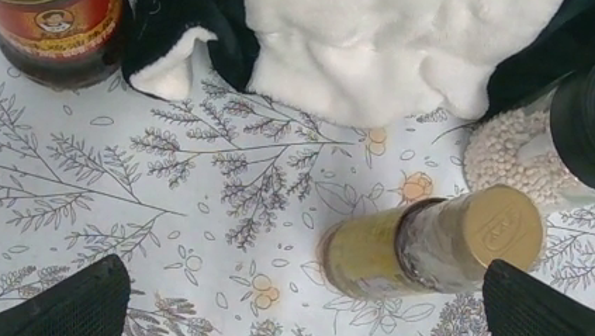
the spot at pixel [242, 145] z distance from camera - 33.1cm.
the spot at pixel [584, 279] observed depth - 35.5cm.
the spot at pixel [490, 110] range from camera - 35.1cm.
